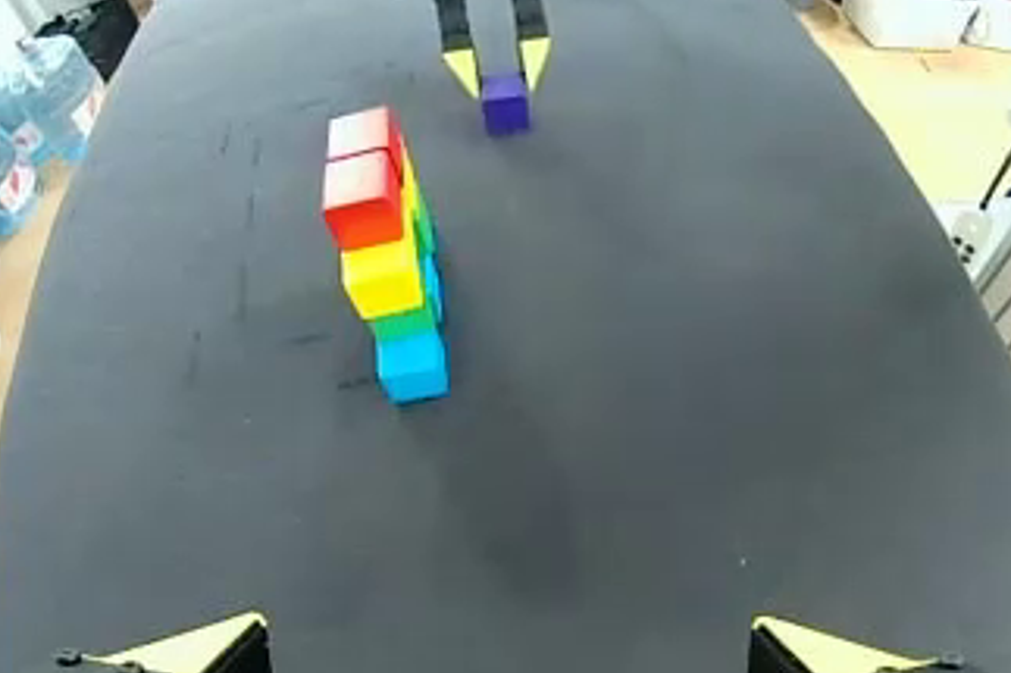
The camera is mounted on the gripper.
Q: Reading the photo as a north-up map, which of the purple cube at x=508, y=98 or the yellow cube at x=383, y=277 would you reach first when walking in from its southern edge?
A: the yellow cube
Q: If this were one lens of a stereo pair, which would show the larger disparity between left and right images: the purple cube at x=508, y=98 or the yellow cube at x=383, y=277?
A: the yellow cube
